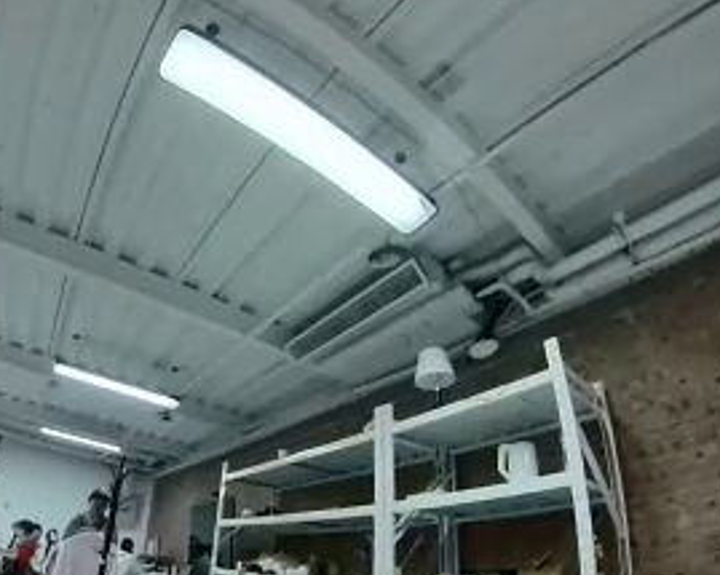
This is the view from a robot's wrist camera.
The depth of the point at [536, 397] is 180 cm.
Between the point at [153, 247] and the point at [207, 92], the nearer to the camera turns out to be the point at [207, 92].
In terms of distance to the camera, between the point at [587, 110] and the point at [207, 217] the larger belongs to the point at [207, 217].
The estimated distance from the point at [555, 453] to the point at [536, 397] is 56 cm.
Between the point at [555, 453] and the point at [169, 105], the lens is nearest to the point at [169, 105].
